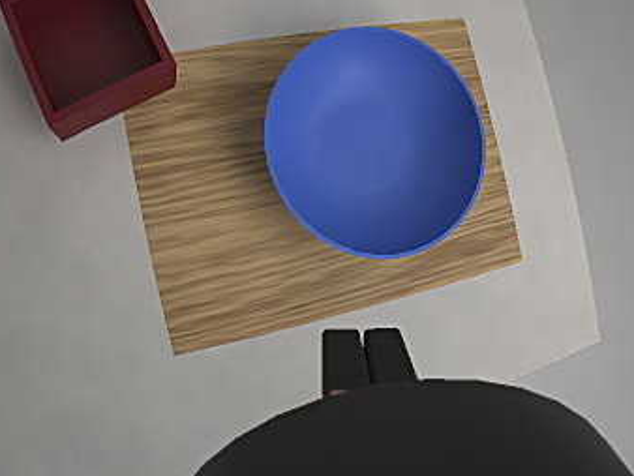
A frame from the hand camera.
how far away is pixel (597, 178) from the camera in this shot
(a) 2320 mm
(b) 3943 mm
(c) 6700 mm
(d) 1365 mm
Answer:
(d)
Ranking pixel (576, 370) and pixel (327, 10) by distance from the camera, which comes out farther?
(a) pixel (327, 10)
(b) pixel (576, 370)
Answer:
(b)
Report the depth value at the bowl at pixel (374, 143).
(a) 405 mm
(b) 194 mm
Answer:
(a)
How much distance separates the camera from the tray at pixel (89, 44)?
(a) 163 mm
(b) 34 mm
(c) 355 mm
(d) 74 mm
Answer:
(c)
